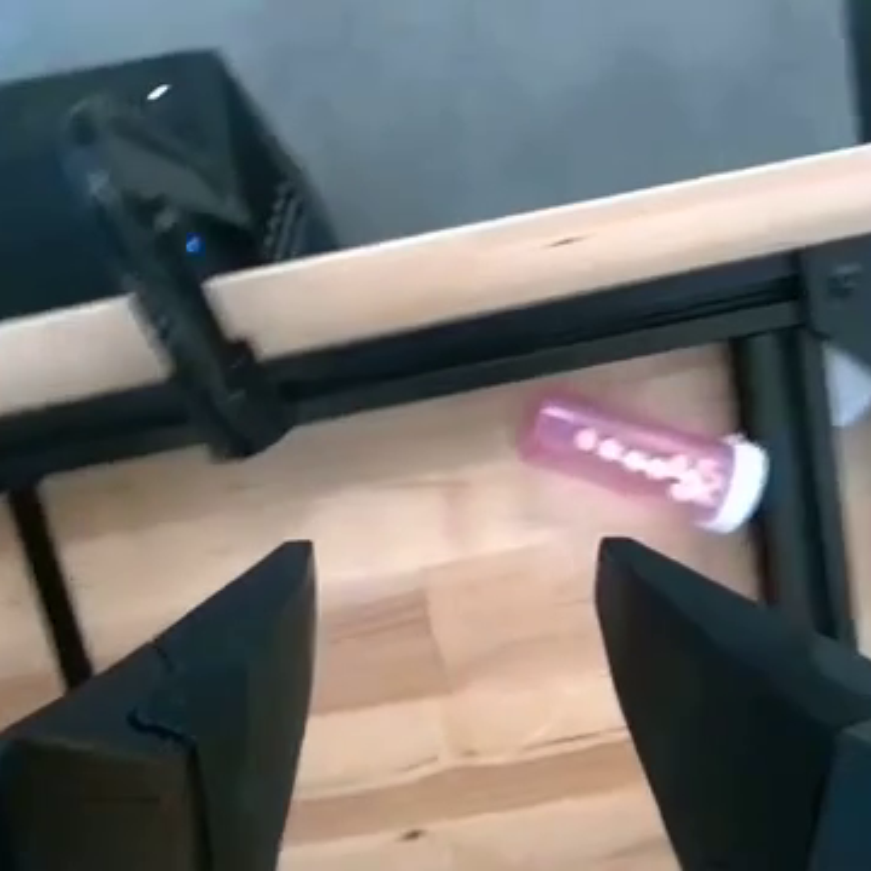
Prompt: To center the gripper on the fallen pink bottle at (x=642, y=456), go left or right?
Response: right

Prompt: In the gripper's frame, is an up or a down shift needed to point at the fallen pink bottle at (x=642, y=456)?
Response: down

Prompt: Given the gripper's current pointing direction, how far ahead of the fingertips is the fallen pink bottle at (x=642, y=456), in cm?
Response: around 12.1 centimetres

